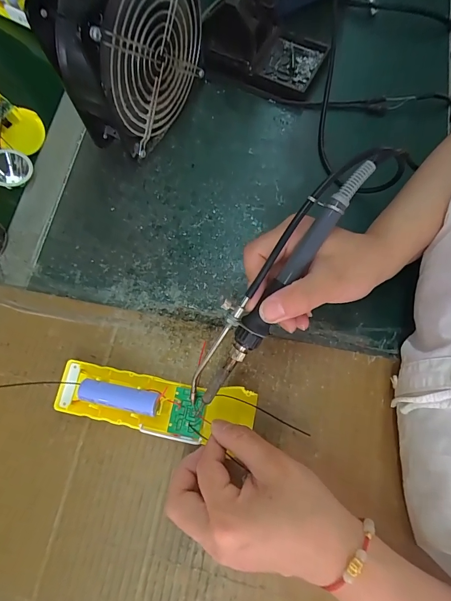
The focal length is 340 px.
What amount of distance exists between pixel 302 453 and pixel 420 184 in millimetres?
240

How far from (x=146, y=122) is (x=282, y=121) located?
14.6cm

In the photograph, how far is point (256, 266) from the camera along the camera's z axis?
0.24 m

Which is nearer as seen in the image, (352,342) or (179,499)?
(179,499)

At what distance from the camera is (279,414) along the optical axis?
11.37 inches

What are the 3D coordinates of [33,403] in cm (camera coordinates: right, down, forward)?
(-16.1, 8.6, 28.7)

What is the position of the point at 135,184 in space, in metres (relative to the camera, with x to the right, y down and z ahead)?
(-0.091, -0.118, 0.349)

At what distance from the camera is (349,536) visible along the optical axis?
0.640ft

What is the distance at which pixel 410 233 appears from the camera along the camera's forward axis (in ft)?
0.83

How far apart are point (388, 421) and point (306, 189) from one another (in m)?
0.23

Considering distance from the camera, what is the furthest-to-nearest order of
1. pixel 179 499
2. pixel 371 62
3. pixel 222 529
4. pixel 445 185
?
pixel 371 62 → pixel 445 185 → pixel 179 499 → pixel 222 529

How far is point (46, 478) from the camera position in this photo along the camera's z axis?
276 mm

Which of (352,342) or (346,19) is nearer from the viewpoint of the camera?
(352,342)

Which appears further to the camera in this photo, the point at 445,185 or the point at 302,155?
the point at 302,155

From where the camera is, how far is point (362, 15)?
0.38 meters

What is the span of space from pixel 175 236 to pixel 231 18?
20.4cm

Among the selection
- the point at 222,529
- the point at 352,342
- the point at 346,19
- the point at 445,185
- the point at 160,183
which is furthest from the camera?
the point at 346,19

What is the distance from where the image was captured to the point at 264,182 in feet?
1.17

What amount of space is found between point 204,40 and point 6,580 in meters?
0.50

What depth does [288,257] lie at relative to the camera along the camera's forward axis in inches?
9.46

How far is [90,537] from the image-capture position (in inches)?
10.35

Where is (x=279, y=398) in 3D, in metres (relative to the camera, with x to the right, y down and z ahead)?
(0.046, 0.084, 0.293)

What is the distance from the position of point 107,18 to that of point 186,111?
0.14m
